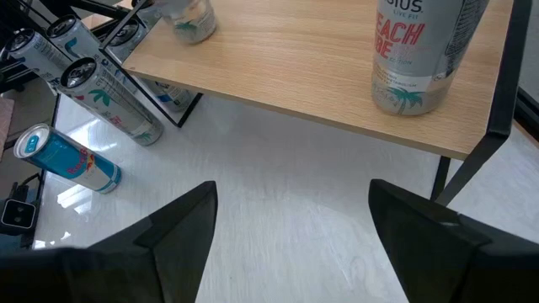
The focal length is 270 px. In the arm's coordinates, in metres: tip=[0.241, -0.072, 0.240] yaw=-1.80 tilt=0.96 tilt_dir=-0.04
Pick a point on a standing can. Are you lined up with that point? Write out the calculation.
Standing can: at (419, 50)
Going straight down, the gripper lands at: (332, 282)
Offset right in the picture ≈ 0.077 m
Offset up in the picture ≈ 0.095 m
Picture right, in the arm's axes = (cos(yaw), sin(yaw)) = (cos(-1.80), sin(-1.80)) = (-0.227, -0.974)
Picture up, in the arm's axes = (-sin(yaw), cos(yaw)) = (0.974, -0.227)
Move = offset right * picture right + offset up * picture up = 0.077 * (-0.227, -0.974) + 0.095 * (0.974, -0.227) = (0.075, -0.097) m
New position = tip + move = (0.241, -0.072) + (0.075, -0.097) = (0.316, -0.169) m
Length of the move = sqrt(0.075^2 + (-0.097)^2) = 0.123 m
Lined up (within 0.02 m)? 0.123 >= 0.02, so no
